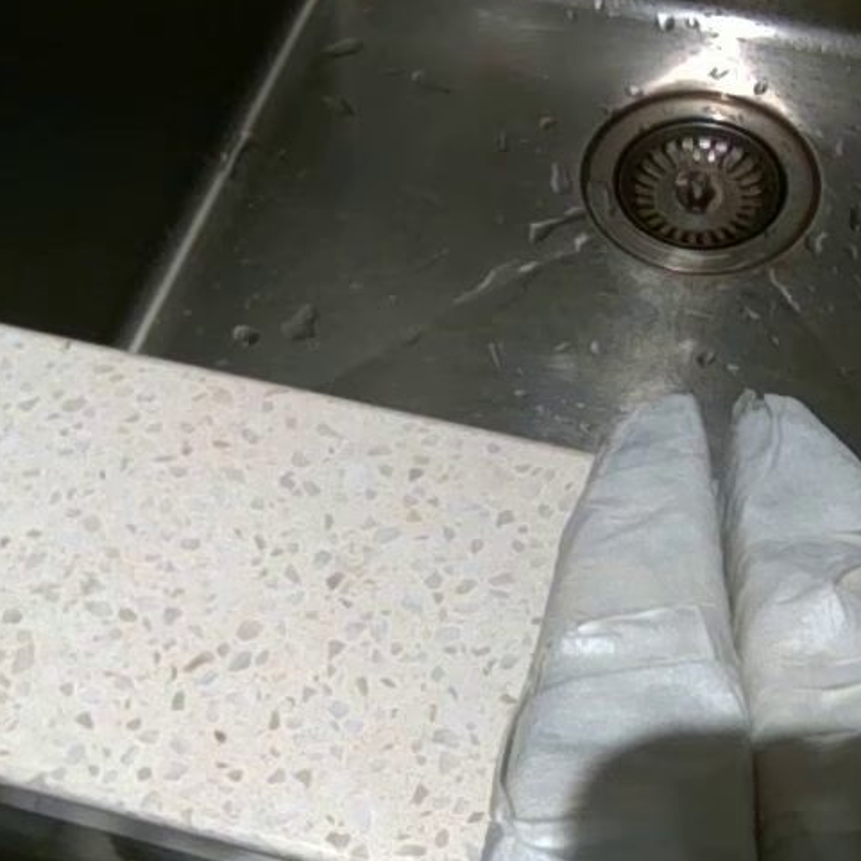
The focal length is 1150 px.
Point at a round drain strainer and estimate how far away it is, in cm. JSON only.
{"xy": [700, 167], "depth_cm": 58.0}
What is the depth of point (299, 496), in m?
0.241
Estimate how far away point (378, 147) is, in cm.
58.3
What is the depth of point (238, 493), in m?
0.241
